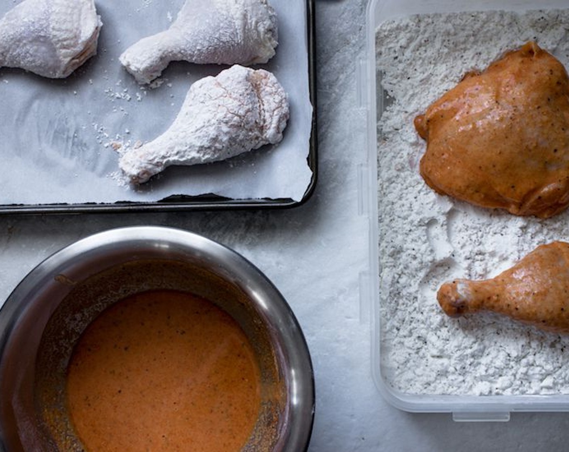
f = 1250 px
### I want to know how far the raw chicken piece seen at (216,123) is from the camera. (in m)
0.864 meters

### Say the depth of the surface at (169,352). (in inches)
33.8 inches

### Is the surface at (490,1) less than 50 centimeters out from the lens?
nope

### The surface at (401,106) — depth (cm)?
88.1 centimeters

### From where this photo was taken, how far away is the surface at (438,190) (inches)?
34.3 inches

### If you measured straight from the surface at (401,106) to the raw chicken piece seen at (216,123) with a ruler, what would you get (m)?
0.132 meters

